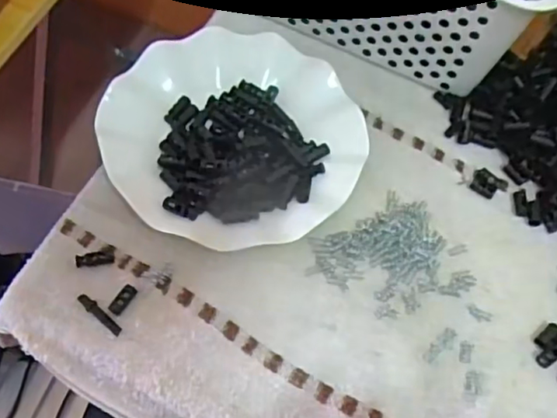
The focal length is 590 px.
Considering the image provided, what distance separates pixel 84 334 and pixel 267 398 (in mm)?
119

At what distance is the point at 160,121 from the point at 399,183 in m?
0.18

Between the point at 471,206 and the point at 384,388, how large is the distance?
0.504ft

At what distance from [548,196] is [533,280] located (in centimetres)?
6.6

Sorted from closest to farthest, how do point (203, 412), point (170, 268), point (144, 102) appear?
point (203, 412) → point (170, 268) → point (144, 102)

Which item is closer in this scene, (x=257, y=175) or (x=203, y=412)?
(x=203, y=412)

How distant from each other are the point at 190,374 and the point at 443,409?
0.515 ft

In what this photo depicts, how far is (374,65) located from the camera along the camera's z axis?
488 millimetres

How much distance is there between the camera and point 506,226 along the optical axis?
1.430 feet

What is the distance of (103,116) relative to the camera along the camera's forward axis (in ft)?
1.35

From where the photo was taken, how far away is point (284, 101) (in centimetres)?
46.0

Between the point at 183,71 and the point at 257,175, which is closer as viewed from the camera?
the point at 257,175

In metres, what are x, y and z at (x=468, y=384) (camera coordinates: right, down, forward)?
(0.119, 0.110, 0.378)

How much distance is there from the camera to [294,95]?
46.0cm

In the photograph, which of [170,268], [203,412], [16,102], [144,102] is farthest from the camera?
[16,102]

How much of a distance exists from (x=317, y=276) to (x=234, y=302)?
5.9cm

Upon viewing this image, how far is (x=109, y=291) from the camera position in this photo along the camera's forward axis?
37.0 cm

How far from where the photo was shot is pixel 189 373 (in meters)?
0.36

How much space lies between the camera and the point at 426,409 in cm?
36.7

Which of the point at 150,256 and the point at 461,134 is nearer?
the point at 150,256

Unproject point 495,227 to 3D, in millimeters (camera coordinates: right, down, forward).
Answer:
(156, 13, 434)

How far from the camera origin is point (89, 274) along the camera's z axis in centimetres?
37.6

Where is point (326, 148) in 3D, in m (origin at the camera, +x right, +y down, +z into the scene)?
(0.035, -0.044, 0.431)
